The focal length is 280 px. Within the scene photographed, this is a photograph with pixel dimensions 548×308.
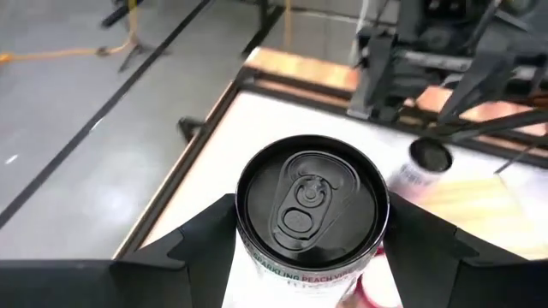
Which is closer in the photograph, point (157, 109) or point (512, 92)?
point (512, 92)

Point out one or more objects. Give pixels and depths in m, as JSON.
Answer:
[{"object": "can", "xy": [310, 210], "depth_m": 0.097}]

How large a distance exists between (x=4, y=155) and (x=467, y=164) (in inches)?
90.67

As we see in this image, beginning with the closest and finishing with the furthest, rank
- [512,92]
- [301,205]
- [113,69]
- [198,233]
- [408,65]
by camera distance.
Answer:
1. [198,233]
2. [301,205]
3. [512,92]
4. [408,65]
5. [113,69]

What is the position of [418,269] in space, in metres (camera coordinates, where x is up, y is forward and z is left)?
(-0.031, 0.076, -0.039)

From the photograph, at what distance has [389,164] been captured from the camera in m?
0.574

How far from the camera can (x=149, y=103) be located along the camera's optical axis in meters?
1.848

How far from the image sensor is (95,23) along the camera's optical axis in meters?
2.399

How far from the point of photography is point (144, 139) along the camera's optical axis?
167.9 centimetres

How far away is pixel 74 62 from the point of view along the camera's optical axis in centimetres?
212.3

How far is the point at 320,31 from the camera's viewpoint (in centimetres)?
224.4

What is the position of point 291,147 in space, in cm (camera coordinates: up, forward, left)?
(0.3, 11.0, -0.6)

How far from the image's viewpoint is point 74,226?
138.8 centimetres

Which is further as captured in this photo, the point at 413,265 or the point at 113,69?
the point at 113,69

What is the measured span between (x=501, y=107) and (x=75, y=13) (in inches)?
127.05

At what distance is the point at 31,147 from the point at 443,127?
7.088ft

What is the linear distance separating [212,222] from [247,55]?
2173 mm

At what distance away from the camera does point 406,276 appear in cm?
8.2
